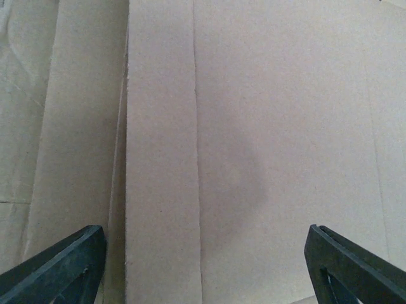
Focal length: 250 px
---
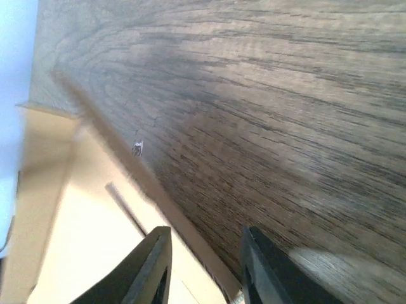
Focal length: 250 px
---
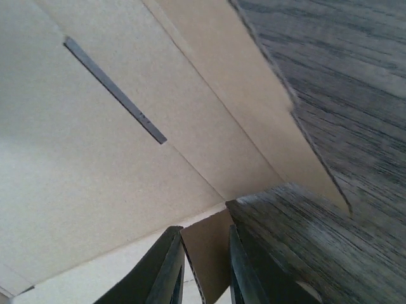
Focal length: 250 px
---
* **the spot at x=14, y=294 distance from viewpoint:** 22.7cm
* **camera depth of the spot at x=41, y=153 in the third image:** 17.3cm
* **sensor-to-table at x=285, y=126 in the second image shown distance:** 8.9cm
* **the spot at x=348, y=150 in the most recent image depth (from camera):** 9.6cm
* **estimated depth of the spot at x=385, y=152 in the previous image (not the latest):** 6.7cm
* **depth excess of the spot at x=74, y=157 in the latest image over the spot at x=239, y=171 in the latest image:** 4.6cm
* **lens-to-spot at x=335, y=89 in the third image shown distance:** 10.0cm
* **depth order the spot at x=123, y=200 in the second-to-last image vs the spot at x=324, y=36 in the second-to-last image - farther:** The spot at x=123, y=200 in the second-to-last image
